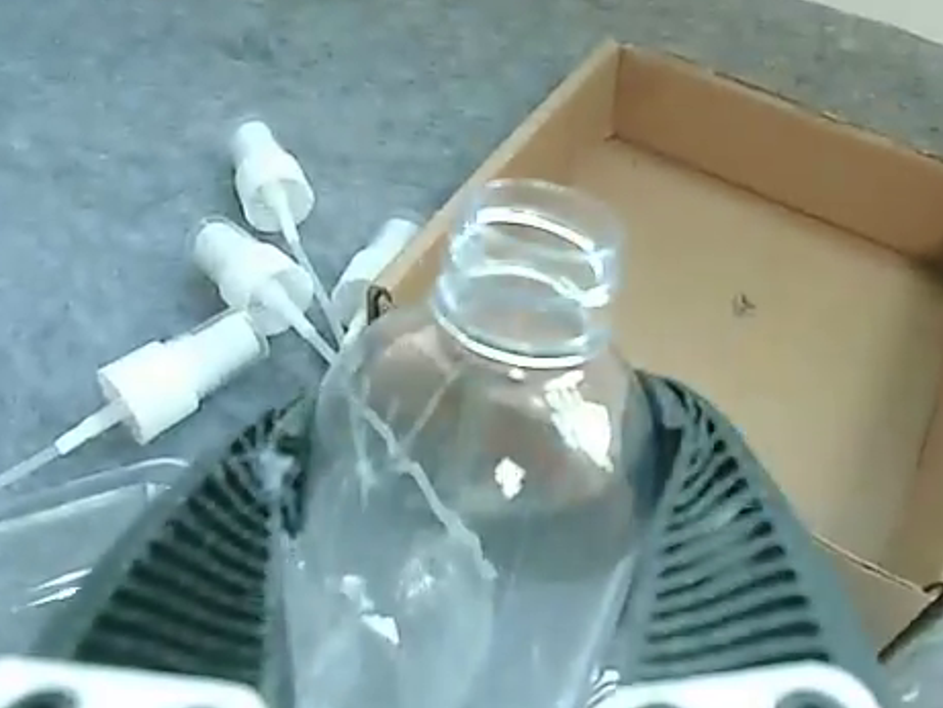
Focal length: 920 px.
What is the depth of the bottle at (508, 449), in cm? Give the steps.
Physical size ≈ 4.0 cm
Edges: (311, 449), (649, 449)
Apparent size = 649 - 311 = 338 px
Distance = focal length × physical size / apparent size = 920 × 4.0 / 338 = 10.9 cm
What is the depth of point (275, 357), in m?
0.271
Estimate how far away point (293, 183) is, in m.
0.299
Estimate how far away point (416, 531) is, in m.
0.105
